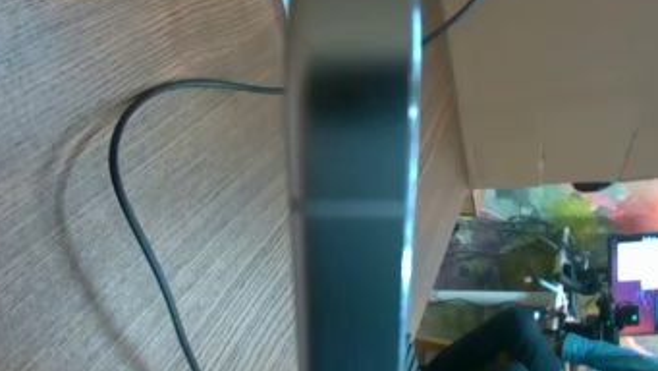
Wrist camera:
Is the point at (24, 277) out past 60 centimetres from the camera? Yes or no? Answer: no
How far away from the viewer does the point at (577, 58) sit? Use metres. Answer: It's 0.805 metres away.
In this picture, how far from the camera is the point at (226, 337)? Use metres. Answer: Roughly 0.378 metres from the viewpoint.
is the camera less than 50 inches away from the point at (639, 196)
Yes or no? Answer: no
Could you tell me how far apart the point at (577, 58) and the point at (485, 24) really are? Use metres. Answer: roughly 0.128 metres
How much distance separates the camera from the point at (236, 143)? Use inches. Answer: 15.6 inches or so.
